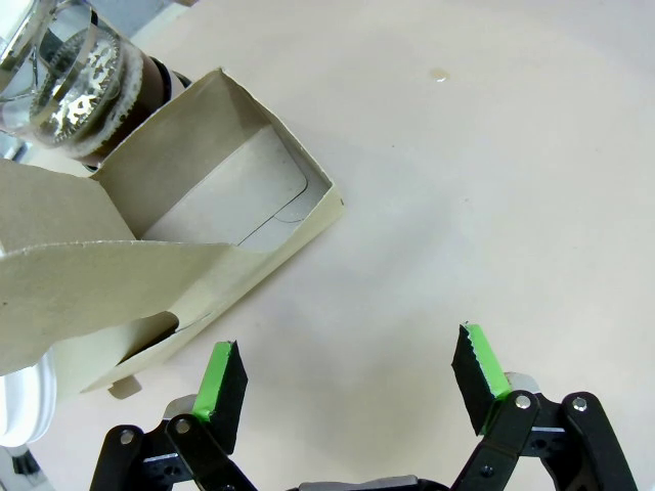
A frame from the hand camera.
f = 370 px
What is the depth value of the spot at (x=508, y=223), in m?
0.228 m
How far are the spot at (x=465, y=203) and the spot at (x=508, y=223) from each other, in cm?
3.3 cm
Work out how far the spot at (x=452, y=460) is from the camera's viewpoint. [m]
0.223 m
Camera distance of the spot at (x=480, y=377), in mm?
105 mm
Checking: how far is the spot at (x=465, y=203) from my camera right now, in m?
0.234 m
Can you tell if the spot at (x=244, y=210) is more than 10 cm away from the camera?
yes
